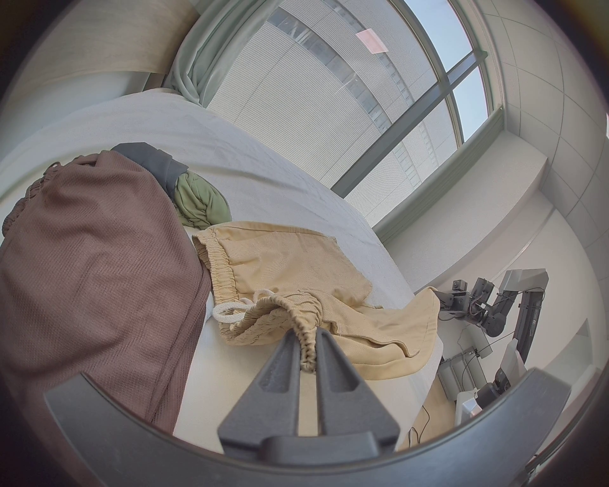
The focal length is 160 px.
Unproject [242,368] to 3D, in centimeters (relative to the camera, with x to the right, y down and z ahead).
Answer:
(-7.5, 15.0, 16.0)

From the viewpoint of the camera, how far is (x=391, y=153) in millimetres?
1317

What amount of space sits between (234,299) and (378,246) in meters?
1.179

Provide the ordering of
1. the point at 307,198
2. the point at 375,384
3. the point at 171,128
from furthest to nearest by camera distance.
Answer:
1. the point at 307,198
2. the point at 171,128
3. the point at 375,384

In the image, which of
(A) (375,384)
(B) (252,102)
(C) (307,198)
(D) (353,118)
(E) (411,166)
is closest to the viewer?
(A) (375,384)

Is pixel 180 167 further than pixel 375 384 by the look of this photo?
No

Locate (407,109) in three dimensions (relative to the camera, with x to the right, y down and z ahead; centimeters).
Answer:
(96.4, -125.9, 109.8)

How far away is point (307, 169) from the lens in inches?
54.03

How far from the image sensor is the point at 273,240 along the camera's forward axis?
1.114ft

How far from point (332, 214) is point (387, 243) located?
1570 mm

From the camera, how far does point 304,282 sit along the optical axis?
0.319 metres

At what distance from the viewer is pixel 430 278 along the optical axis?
5.331 feet

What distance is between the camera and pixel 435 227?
168.9cm

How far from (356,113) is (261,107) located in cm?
75.0

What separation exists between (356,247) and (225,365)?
703 mm

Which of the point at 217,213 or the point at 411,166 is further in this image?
the point at 411,166

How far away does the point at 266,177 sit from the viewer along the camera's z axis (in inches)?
22.10

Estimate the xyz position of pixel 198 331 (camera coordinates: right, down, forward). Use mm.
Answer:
(-116, 97, 147)

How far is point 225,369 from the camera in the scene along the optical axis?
147 mm

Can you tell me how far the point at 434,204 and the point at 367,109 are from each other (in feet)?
4.848

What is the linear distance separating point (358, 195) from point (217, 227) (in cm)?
159.5

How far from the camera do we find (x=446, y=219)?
1606 mm

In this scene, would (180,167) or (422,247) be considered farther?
(422,247)
